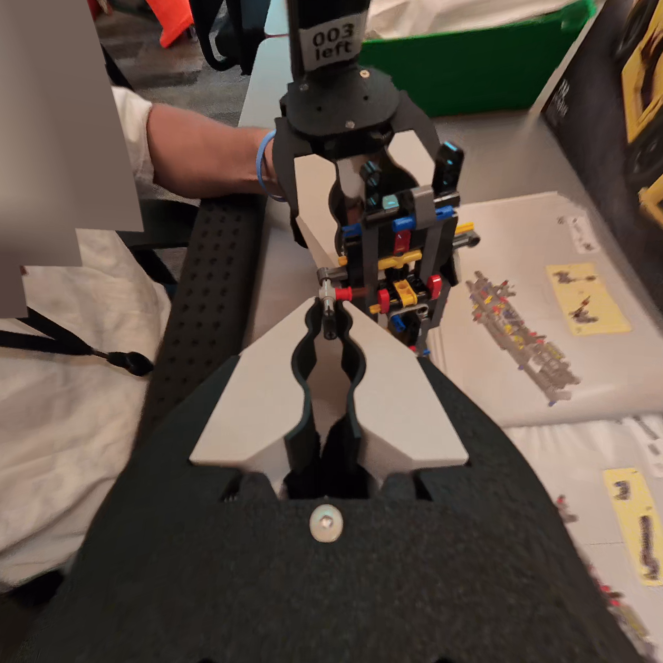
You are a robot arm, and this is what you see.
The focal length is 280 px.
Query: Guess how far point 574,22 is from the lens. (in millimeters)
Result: Around 312 millimeters.
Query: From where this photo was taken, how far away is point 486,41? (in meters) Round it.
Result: Around 0.32 meters.
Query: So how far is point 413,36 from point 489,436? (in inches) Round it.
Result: Around 17 inches.
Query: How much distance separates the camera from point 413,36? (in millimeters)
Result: Around 317 millimeters.
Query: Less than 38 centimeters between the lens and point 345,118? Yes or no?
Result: Yes.
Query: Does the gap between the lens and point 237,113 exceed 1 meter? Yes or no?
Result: Yes.
